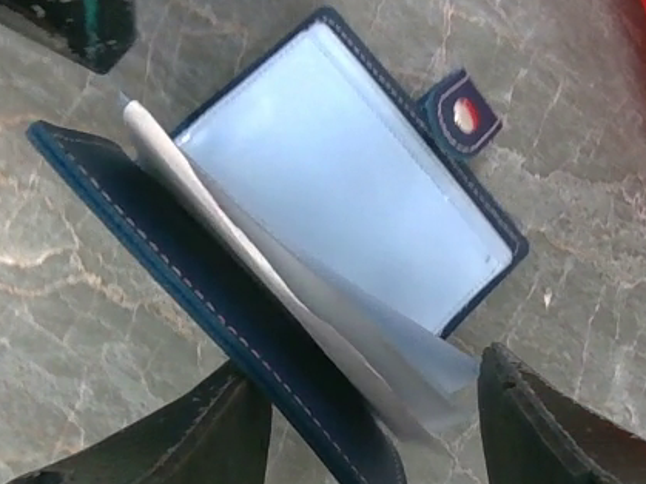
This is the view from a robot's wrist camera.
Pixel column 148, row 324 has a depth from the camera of twenty centimetres.
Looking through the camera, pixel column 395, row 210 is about twenty centimetres away.
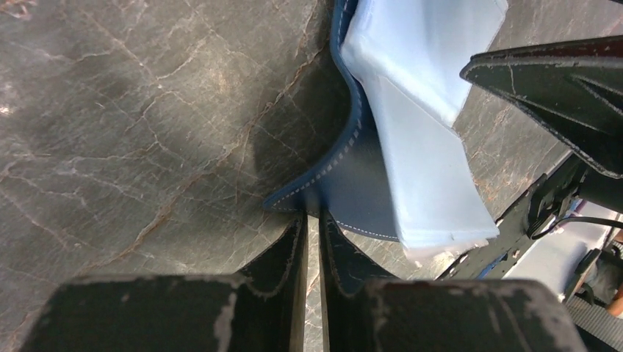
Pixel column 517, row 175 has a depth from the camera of twenty-nine centimetres.
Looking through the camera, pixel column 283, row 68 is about twelve centimetres away.
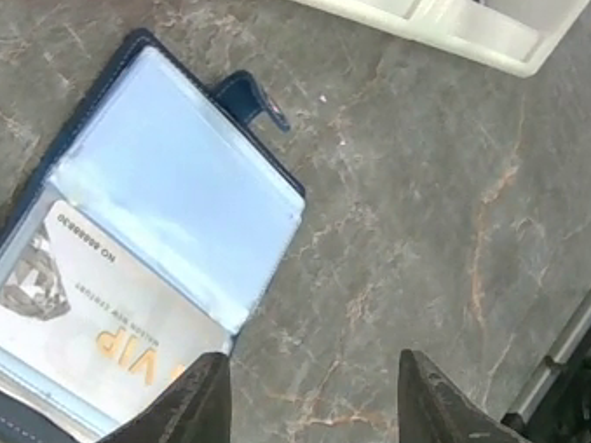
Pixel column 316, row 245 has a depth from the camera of thirty-five centimetres.
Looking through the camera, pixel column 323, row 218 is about thirty-six centimetres away.
